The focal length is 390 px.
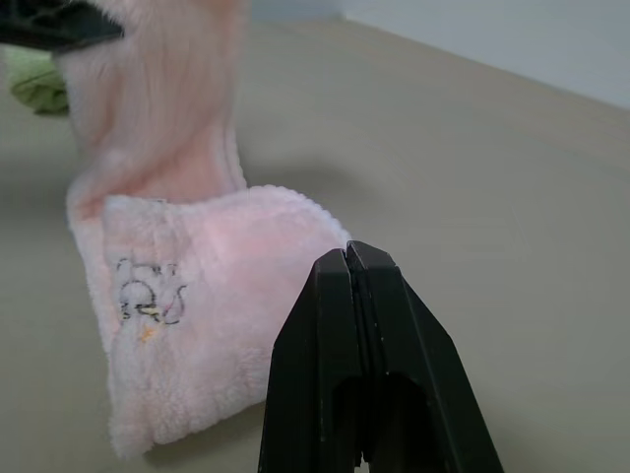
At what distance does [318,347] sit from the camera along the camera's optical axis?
6.2 cm

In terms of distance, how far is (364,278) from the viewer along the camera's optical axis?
0.076 metres

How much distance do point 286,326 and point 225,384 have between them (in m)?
0.066

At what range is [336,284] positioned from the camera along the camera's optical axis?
2.93 inches

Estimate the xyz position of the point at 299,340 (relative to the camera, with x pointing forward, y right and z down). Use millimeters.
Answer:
(66, -2, 18)

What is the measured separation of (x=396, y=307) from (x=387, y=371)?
13 mm

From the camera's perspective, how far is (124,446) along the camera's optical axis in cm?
11.4

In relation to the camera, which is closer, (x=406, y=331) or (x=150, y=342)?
(x=406, y=331)

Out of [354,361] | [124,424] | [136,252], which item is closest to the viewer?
[354,361]

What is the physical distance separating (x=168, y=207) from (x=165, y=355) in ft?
0.271

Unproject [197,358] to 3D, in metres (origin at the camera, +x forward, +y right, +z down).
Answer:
(0.127, -0.037, 0.040)

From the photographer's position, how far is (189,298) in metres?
0.150

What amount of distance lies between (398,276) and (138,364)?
9.3 centimetres

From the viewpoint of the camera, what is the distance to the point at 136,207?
179 millimetres

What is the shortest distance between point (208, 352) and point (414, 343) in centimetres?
8.5

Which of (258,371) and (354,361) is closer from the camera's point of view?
(354,361)

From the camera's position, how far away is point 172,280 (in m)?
0.157

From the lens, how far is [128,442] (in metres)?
0.113

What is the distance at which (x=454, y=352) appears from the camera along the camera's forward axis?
0.210 feet

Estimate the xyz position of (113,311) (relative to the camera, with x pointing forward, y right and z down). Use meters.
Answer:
(0.155, -0.079, 0.031)

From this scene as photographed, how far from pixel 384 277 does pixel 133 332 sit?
100mm

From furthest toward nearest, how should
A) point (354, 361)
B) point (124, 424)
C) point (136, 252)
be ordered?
point (136, 252) → point (124, 424) → point (354, 361)

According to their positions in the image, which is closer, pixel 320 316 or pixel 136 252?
pixel 320 316
